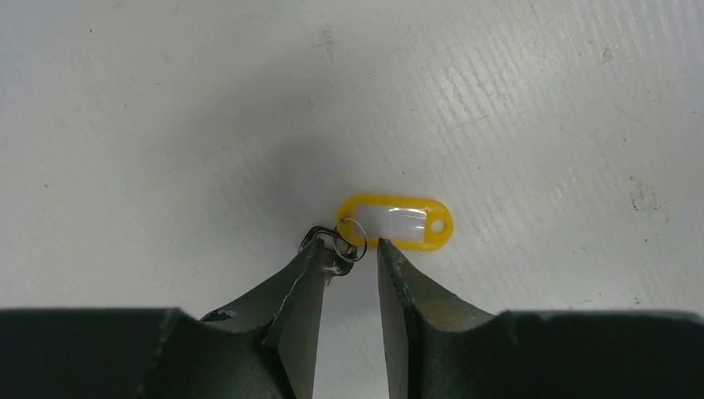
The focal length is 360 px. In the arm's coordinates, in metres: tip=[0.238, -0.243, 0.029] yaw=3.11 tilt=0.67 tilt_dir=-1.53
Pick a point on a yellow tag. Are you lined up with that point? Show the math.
Yellow tag: at (412, 220)
Where the gripper would land if lowered vertically: (354, 242)
Error right in the picture ≈ 0.025 m
Error up in the picture ≈ 0.010 m
Picture right, in the arm's axes = (cos(yaw), sin(yaw)) = (cos(3.11), sin(3.11)) = (-1.000, 0.032)
Picture up, in the arm's axes = (-sin(yaw), cos(yaw)) = (-0.032, -1.000)
Move = error right · picture right + error up · picture up = 0.025 · (-1.000, 0.032) + 0.010 · (-0.032, -1.000) = (-0.025, -0.009) m
Target = tip + move = (0.238, -0.243) + (-0.025, -0.009) = (0.213, -0.252) m
Length of the move = √((-0.025)² + (-0.009)²) = 0.027 m
Lined up (within 0.02 m)? 0.027 ≥ 0.02, so no
